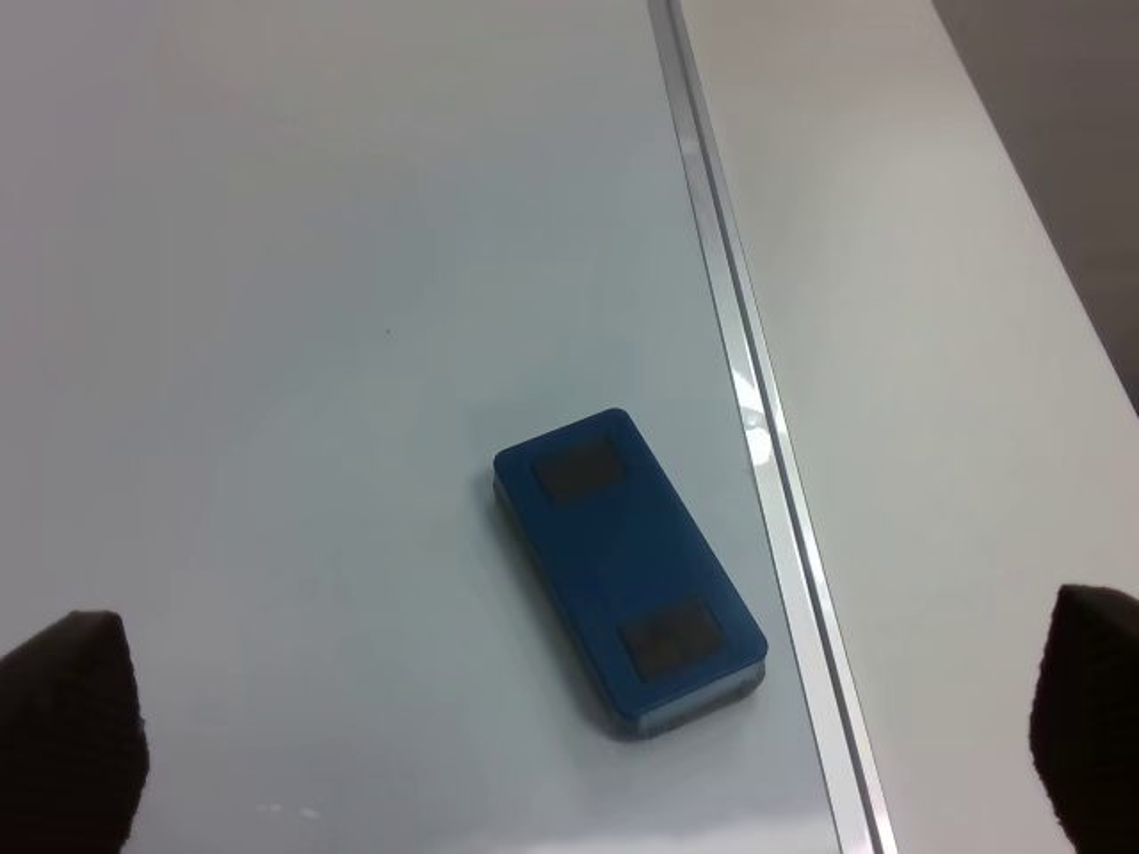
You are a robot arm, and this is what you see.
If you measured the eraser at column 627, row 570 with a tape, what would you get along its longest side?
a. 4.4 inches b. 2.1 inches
a
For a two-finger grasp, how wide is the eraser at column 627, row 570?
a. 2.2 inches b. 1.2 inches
a
